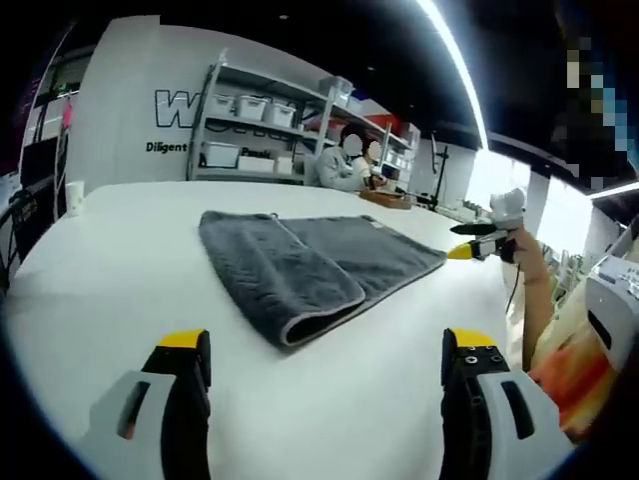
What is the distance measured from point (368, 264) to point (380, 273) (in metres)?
0.028

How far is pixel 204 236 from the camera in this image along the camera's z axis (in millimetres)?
326

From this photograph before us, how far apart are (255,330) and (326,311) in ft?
0.246

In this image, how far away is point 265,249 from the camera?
33.7cm

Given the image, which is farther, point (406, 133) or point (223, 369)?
point (406, 133)

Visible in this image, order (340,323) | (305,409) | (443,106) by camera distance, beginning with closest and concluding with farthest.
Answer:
(305,409)
(340,323)
(443,106)

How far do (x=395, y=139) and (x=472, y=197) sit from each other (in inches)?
122.48

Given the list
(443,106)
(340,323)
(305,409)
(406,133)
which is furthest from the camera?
(406,133)

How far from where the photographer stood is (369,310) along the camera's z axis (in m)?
0.257

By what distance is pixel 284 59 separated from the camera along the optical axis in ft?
7.314

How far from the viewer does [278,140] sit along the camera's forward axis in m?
2.807

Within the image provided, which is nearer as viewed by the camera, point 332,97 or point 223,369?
point 223,369

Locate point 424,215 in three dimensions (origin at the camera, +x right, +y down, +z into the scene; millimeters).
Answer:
(699, -164, 1339)

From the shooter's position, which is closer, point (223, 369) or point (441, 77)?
point (223, 369)

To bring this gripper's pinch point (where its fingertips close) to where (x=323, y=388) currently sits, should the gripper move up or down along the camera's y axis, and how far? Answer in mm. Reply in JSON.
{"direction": "down", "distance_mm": 69}

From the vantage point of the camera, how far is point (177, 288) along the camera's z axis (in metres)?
0.202

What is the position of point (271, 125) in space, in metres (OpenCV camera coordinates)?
(-0.573, -1.233, 2.012)

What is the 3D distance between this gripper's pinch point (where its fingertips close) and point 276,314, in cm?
6.8

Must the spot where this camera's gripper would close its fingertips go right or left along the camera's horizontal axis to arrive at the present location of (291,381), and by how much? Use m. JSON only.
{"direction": "left", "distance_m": 0.024}

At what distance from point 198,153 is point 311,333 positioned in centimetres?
209.5

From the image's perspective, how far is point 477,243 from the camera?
0.305 m

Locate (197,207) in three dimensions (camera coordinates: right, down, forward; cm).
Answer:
(-34.0, -8.5, 49.0)

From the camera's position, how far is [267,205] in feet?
2.112

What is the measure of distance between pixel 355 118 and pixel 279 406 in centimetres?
359.3

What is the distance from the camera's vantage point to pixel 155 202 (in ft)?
1.498

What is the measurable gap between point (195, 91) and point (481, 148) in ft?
22.146

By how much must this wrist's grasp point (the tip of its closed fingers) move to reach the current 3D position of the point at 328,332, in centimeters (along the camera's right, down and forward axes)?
(0.8, 4.7, 8.1)
